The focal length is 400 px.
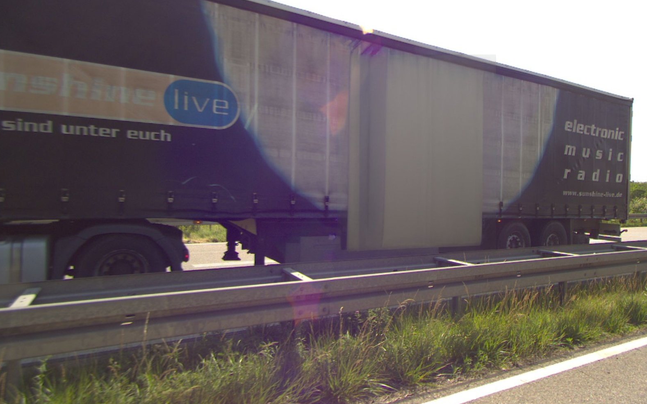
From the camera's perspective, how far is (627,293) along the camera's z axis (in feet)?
17.6

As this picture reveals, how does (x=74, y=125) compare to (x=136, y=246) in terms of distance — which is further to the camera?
(x=136, y=246)

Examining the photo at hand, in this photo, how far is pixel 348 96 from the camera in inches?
242

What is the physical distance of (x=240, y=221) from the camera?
5556 mm

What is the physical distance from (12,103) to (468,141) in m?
6.63

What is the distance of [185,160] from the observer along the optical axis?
515 cm

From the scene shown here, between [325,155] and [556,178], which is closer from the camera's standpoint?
[325,155]

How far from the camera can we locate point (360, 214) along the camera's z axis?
635 centimetres

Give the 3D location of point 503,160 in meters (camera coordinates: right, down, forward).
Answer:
(3.58, -0.78, 7.83)

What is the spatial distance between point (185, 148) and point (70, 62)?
1.45 meters

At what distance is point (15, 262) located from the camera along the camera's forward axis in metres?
4.64

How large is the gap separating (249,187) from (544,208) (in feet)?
21.3

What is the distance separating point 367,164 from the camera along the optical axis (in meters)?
6.37

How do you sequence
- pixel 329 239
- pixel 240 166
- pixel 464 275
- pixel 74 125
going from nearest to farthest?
pixel 464 275, pixel 74 125, pixel 240 166, pixel 329 239

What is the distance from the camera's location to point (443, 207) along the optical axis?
7.13m

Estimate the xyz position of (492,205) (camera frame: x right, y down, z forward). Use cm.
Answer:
(330, 6, 773)

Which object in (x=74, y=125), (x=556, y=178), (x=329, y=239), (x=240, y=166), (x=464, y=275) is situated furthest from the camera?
(x=556, y=178)

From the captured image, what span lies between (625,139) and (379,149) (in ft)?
25.1

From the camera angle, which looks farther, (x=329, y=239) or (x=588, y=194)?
(x=588, y=194)

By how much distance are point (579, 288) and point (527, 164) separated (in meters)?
3.18

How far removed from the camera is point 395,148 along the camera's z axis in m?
6.60

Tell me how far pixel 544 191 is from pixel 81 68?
27.7 ft

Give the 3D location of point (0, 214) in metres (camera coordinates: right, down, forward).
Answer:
(-3.31, 0.12, 4.29)
